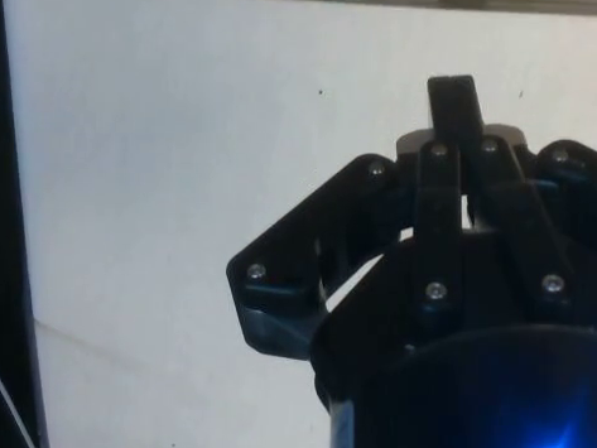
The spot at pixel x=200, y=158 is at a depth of 49.0cm.
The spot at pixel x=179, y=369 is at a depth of 63.4cm.
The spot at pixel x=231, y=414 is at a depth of 66.9cm.
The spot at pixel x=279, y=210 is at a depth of 51.1cm.
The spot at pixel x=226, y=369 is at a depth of 62.9cm.
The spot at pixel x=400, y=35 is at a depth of 42.1cm.
